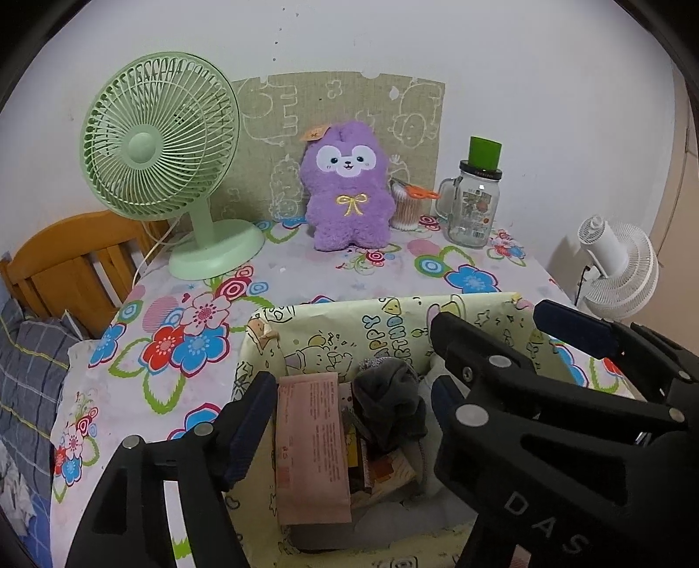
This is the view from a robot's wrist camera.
measured depth of the spot at pixel <329, 241>: 39.3 cm.
measured depth of the spot at pixel <495, 373>: 6.5 cm.
measured depth of the spot at pixel <439, 258>: 39.9 cm.
measured depth of the spot at pixel <223, 238>: 40.5 cm.
measured depth of the spot at pixel <362, 524>: 12.6 cm.
measured depth of the spot at pixel <274, 231>: 46.6 cm.
real distance the spot at pixel <274, 231> to the spot at pixel <495, 373>: 45.4 cm.
the spot at pixel <439, 258> to the spot at pixel <362, 524> straight line: 36.2 cm.
